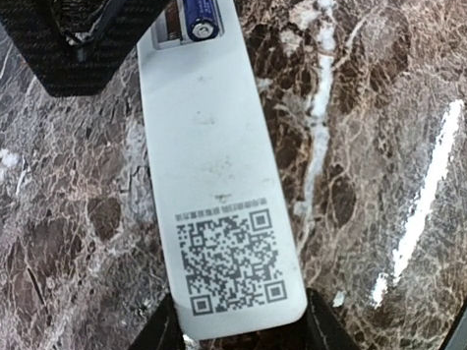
1. how far forward along the gripper's pointing direction is the battery at pixel 200,11 relative to the finger tips
Approx. 5 centimeters.
2. So if I just push forward from here, do I pass within 1 centimeter of the QR code?
No.
3. What left-right and up-down translation of the end effector aligns it with the battery at pixel 200,11, leaving depth alone?
Left by 1 centimeter / up by 8 centimeters.
